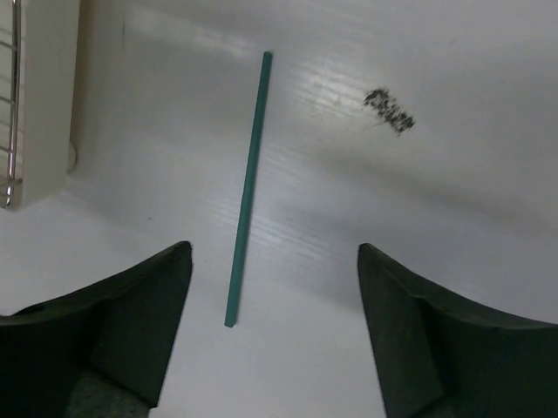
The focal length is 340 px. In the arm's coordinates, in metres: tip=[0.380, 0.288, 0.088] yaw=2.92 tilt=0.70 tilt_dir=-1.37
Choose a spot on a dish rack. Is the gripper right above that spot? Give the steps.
Dish rack: pixel (37, 28)
Where the gripper would land: (313, 212)
Offset right in the picture ≈ -0.145 m
Offset up in the picture ≈ 0.105 m
Picture right, in the arm's axes = (cos(yaw), sin(yaw)) = (cos(2.92), sin(2.92)) = (-0.976, 0.220)
Picture up, in the arm's axes = (-sin(yaw), cos(yaw)) = (-0.220, -0.976)
Move = offset right × picture right + offset up × picture up = -0.145 × (-0.976, 0.220) + 0.105 × (-0.220, -0.976) = (0.118, -0.134) m
Target = tip + move = (0.380, 0.288) + (0.118, -0.134) = (0.498, 0.154) m
Distance to move = √(0.118² + (-0.134)²) = 0.179 m
Lined up (within 0.02 m)? 0.179 ≥ 0.02, so no
